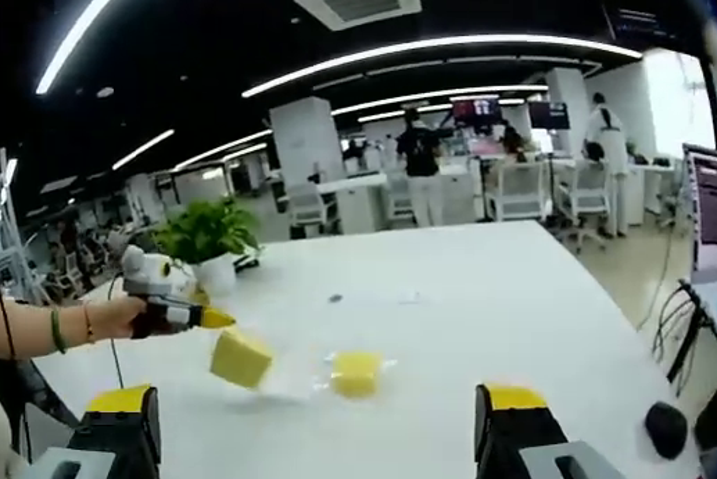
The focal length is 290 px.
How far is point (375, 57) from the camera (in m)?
4.123
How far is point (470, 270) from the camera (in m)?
0.721
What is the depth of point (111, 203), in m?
4.902
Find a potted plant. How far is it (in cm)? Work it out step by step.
Pixel: (212, 232)
Edge pixels: (190, 263), (239, 208)
Size in the image = √((239 - 190)² + (263 - 208)²) = 74 px
True size ≈ 24.8 cm
Distance = focal length × true size / size in the image = 290 × 24.8 / 74 = 97.2 cm
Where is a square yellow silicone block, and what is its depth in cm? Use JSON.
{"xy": [355, 370], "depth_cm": 43.1}
